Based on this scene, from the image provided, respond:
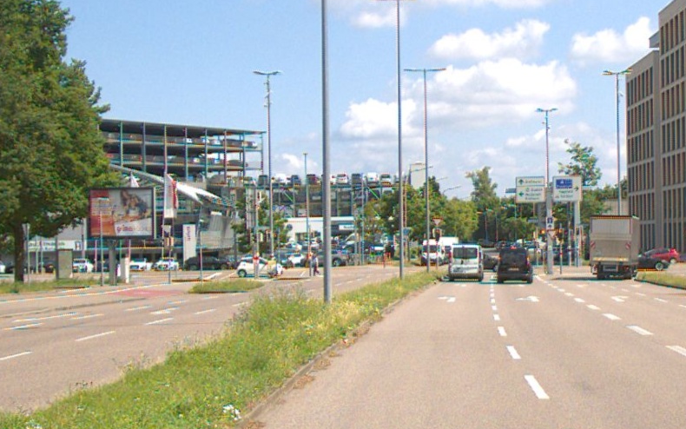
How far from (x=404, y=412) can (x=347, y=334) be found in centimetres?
1125

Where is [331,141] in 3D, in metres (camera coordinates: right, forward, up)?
(-0.26, 32.49, 1.61)

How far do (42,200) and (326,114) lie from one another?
51211mm

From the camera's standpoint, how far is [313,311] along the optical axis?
26979 mm

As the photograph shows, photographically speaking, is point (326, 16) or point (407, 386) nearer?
point (407, 386)

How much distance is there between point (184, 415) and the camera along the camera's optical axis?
11.5 metres

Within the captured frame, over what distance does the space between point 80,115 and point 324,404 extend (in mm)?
68747

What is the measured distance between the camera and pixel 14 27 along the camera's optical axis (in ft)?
251

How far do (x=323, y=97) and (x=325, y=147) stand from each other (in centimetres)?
109

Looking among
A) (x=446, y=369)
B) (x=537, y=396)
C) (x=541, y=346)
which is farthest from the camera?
(x=541, y=346)

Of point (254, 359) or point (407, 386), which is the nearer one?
point (254, 359)

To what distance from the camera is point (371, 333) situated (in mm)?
28505

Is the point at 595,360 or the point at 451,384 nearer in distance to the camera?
the point at 451,384

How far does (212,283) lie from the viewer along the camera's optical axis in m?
74.6

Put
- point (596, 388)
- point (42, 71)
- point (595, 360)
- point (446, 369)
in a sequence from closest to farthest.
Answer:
1. point (596, 388)
2. point (446, 369)
3. point (595, 360)
4. point (42, 71)

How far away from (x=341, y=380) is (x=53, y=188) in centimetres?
6432

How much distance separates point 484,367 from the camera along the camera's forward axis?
66.1 ft

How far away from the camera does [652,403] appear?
15.2 metres

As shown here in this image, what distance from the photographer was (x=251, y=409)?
13.2 meters

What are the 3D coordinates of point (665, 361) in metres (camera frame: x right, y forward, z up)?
(4.98, 21.28, -2.17)

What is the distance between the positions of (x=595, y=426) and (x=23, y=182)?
69.6 metres

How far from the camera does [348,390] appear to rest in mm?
16984

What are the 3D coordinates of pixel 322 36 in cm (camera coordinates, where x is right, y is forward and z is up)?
(-44, 3226, 387)
